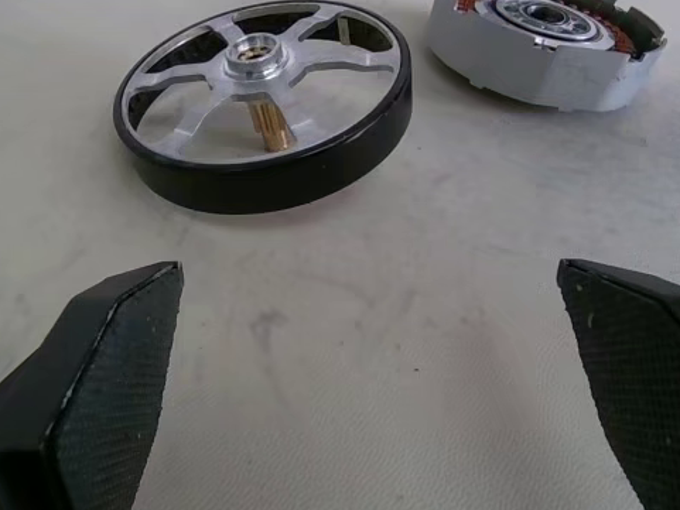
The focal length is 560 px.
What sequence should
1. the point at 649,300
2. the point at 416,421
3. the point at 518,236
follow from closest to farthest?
the point at 649,300, the point at 416,421, the point at 518,236

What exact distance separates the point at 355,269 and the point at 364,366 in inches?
1.16

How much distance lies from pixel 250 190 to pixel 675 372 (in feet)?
0.331

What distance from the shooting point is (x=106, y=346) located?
2.68 inches

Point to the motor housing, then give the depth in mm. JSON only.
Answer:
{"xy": [546, 36], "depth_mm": 197}

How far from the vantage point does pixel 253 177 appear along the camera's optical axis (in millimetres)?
140

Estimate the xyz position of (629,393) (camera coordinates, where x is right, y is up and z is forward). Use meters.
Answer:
(0.042, -0.020, 0.084)

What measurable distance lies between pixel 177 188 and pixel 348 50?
65 mm

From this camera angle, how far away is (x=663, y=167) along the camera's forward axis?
199 millimetres

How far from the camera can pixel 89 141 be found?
0.184 m

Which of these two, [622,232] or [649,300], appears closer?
[649,300]

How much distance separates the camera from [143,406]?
8.1 centimetres

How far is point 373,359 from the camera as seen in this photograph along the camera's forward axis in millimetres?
130

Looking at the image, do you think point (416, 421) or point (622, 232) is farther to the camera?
point (622, 232)

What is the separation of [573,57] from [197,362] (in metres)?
0.157

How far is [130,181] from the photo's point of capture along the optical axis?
173mm

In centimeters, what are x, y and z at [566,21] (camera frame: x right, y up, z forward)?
(8.4, 8.7, 20.8)

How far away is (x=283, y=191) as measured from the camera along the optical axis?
145 millimetres
